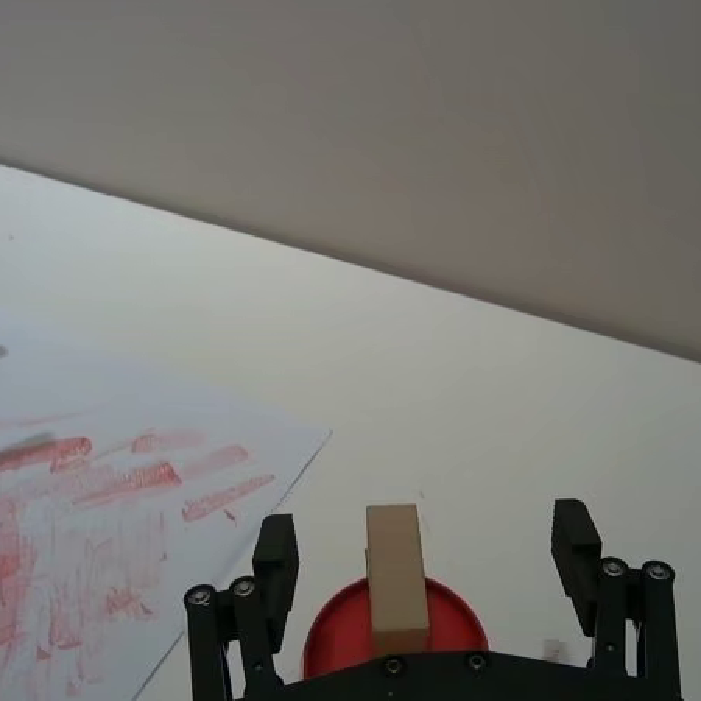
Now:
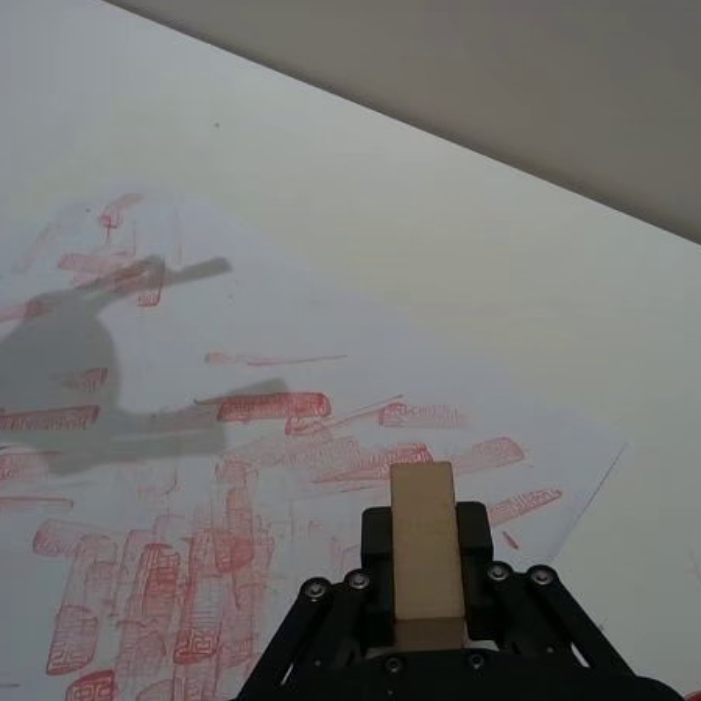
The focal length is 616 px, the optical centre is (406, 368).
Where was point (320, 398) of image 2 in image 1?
[82, 440]
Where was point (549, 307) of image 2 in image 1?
[280, 343]
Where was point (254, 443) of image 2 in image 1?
[23, 483]
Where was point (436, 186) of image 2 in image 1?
[193, 260]
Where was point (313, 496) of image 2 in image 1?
[72, 513]
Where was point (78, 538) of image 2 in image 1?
out of view
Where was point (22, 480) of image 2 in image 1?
out of view
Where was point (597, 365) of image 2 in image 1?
[314, 380]
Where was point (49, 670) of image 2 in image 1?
out of view
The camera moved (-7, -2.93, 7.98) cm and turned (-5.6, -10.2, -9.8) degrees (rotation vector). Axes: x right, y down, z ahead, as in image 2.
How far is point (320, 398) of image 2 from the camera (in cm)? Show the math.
Match in image 1: (82, 440)
Lens distortion: small
Without the rotation = (82, 440) rotated by (5.6, 10.2, 9.8) degrees = (210, 334)
Parallax in x = 210 - 320 = -110 px
Pixels from centre = 210 - 406 = -196 px
Depth = (focal length * move right - pixels from centre * move ahead) / parallax = (616 * (-7) - (-196) * 7.98) / (-110) = (-4312 - (-1564.08)) / (-110) = -2747.92 / (-110) = 25.0 cm
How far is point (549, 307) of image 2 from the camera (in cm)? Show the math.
Match in image 1: (280, 343)
Lens distortion: small
Without the rotation = (280, 343) rotated by (5.6, 10.2, 9.8) degrees = (401, 272)
Parallax in x = 401 - 549 = -148 px
Pixels from centre = 401 - 406 = -5 px
Depth = (focal length * move right - pixels from centre * move ahead) / parallax = (616 * (-7) - (-5) * 7.98) / (-148) = (-4312 - (-39.9)) / (-148) = -4272.1 / (-148) = 28.9 cm
